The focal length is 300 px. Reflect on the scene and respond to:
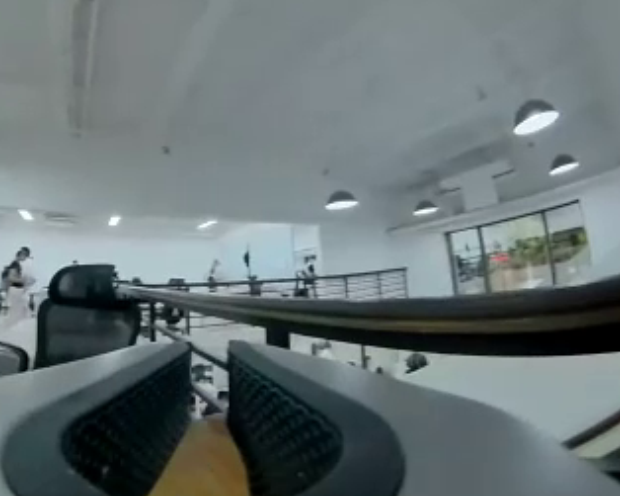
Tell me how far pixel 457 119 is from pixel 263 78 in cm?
348.1

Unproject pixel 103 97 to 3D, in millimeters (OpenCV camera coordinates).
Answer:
(-2600, -1954, 2909)

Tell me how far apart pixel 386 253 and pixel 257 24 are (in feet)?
17.489

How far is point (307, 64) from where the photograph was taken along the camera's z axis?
321.4cm

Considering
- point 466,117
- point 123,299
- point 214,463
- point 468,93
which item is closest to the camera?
point 214,463

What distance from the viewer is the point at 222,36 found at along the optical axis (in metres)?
2.525

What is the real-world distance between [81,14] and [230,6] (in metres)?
1.410

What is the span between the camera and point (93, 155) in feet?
11.562

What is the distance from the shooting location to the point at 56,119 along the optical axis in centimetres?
277.8

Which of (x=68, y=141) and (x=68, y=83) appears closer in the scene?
(x=68, y=83)

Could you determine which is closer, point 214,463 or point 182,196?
point 214,463

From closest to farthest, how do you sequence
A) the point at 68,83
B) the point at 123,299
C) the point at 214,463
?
the point at 214,463 < the point at 123,299 < the point at 68,83

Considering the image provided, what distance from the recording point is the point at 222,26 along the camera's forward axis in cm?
239.6

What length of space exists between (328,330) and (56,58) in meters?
3.514

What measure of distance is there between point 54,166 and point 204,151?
2.485 metres

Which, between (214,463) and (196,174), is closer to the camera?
(214,463)

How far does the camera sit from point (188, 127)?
4.049 meters

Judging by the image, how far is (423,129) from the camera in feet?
16.915

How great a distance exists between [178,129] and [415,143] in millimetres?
4349

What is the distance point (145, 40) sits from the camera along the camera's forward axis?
2.287 meters

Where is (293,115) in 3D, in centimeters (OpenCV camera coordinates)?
(-17.7, -196.4, 423.8)

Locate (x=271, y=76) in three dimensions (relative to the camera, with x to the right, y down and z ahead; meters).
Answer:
(-0.376, -2.106, 3.310)

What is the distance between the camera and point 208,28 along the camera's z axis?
238.0 centimetres
